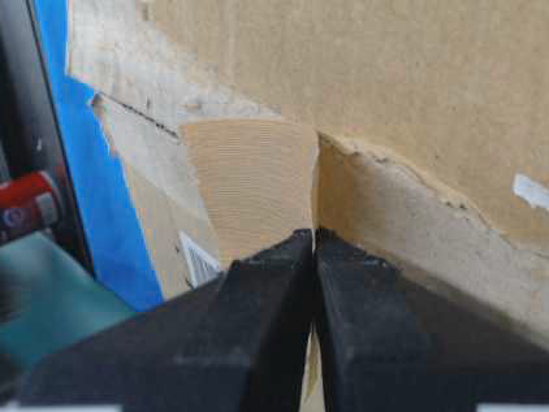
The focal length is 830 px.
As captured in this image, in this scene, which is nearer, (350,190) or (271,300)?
(271,300)

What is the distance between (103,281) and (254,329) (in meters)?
0.63

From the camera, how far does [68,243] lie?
2.415ft

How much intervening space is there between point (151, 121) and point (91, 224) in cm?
46.3

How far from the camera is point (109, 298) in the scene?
2.244ft

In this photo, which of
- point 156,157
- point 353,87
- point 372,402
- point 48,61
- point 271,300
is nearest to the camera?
point 372,402

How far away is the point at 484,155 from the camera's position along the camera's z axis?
0.12 metres

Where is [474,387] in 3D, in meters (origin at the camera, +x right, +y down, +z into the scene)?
(0.017, 0.016, 0.071)

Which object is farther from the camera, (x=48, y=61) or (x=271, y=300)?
(x=48, y=61)

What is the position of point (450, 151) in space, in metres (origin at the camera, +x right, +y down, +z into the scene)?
(0.027, -0.008, 0.127)

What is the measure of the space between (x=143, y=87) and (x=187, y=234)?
49mm

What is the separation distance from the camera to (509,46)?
113 millimetres

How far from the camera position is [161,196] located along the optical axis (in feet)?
0.78

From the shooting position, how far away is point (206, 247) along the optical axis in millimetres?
227

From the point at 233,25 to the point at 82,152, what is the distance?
1.489ft

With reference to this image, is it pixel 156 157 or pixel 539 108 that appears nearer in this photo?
pixel 539 108

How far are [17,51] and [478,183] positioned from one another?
535mm

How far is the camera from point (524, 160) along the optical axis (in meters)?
0.12

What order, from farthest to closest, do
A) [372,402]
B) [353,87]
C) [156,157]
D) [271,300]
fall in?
[156,157]
[353,87]
[271,300]
[372,402]

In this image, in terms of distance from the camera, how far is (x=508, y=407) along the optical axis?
2.69 inches

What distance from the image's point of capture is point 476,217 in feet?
0.42

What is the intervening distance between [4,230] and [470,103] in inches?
24.86

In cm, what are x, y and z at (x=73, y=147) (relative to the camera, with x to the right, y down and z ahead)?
(-14.6, -4.3, 61.0)
